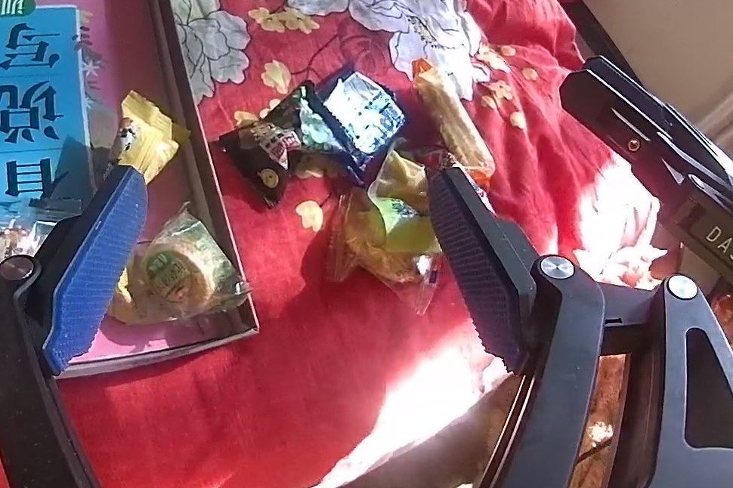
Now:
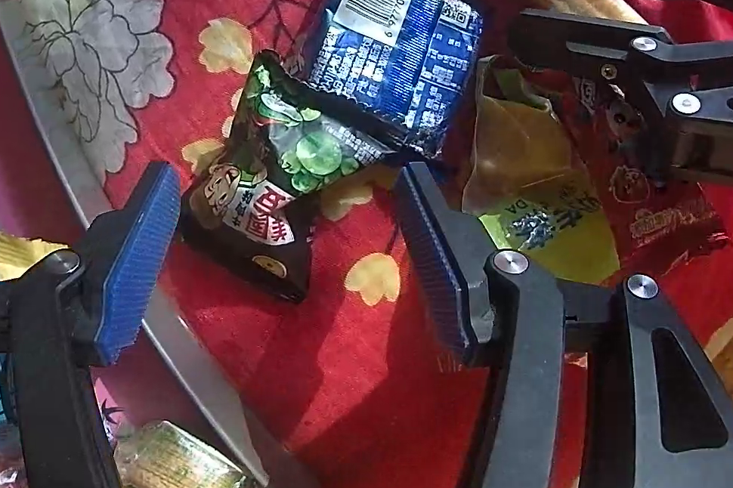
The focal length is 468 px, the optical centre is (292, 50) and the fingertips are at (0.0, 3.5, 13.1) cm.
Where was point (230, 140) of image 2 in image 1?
[269, 116]
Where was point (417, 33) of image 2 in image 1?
[373, 110]
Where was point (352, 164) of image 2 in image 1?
[328, 148]
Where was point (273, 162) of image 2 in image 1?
[298, 126]
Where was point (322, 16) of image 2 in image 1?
[334, 82]
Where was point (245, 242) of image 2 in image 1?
[264, 159]
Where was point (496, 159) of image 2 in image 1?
[390, 181]
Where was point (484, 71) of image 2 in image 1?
[396, 142]
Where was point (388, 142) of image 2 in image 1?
[345, 148]
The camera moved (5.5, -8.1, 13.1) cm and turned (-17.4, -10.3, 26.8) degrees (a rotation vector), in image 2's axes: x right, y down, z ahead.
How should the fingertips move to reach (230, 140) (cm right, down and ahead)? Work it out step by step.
In image 1: (269, 116)
Lens distortion: small
Without the rotation = (269, 116) rotated by (17.4, 10.3, -26.8) degrees = (351, -39)
Disparity in y = -39 - 140 = -179 px
Pixels from centre = -39 - 50 = -89 px
Depth = (focal length * move down - pixels from centre * move ahead) / disparity = (468 * (-8.1) - (-89) * 13.1) / (-179) = (-3790.8 - (-1165.9)) / (-179) = -2624.9 / (-179) = 14.7 cm
Right of the camera = (x - centre x) * depth / focal length = (230 - 292) * 14.7 / 468 = -1.9 cm
Down from the camera = (y - centre y) * depth / focal length = (140 - 50) * 14.7 / 468 = 2.8 cm
Offset = (right, down, depth) - fingertips = (-1.9, 2.8, 14.7) - (0.0, 3.5, 13.1) = (-1.9, -0.7, 1.6) cm
Between the fingers? no
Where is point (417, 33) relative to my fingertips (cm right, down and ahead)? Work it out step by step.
In image 1: (373, 110)
Lens distortion: small
Without the rotation = (373, 110) rotated by (17.4, 10.3, -26.8) degrees = (449, -96)
Disparity in y = -96 - 33 = -129 px
Pixels from centre = -96 - 50 = -146 px
Depth = (focal length * move down - pixels from centre * move ahead) / disparity = (468 * (-8.1) - (-146) * 13.1) / (-129) = (-3790.8 - (-1912.6)) / (-129) = -1878.2 / (-129) = 14.6 cm
Right of the camera = (x - centre x) * depth / focal length = (417 - 292) * 14.6 / 468 = 3.9 cm
Down from the camera = (y - centre y) * depth / focal length = (33 - 50) * 14.6 / 468 = -0.5 cm
Offset = (right, down, depth) - fingertips = (3.9, -0.5, 14.6) - (0.0, 3.5, 13.1) = (3.9, -4.0, 1.5) cm
Between the fingers? no
